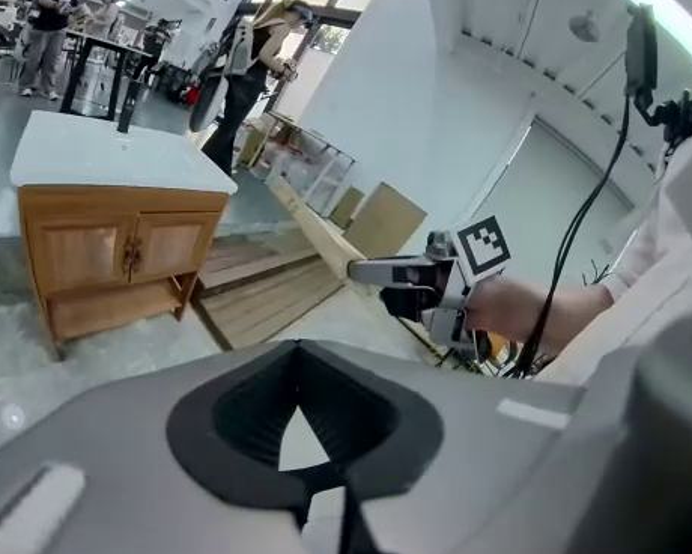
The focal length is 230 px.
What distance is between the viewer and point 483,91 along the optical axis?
175.4cm

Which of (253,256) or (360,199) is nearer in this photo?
(253,256)

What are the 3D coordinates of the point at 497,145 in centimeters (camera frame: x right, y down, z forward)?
(157.8, -122.2, 189.9)

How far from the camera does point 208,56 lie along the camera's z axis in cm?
251.2

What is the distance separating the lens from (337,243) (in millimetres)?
292

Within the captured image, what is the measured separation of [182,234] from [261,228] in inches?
42.53

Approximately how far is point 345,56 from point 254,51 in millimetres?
1847

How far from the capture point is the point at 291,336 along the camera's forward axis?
1.390 m

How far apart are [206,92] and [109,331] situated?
1512 millimetres

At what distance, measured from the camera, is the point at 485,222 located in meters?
0.239

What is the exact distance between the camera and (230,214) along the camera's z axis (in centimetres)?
139.0

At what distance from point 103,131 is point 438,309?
0.945m

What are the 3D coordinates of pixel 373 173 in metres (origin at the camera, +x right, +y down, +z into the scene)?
(0.344, -1.141, 2.400)

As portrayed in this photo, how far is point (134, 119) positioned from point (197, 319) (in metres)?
2.471

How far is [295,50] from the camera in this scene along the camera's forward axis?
2494 millimetres

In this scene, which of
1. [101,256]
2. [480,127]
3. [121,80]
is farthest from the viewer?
[480,127]

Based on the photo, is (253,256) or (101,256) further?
(253,256)

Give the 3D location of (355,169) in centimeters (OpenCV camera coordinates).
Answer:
(14.6, -123.3, 245.2)

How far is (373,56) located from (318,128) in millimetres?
1152

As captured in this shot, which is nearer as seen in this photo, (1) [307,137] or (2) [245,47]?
(2) [245,47]

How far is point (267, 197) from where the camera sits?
80.15 inches

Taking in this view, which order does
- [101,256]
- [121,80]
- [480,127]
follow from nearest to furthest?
1. [101,256]
2. [121,80]
3. [480,127]

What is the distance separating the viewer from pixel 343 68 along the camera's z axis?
2.125m
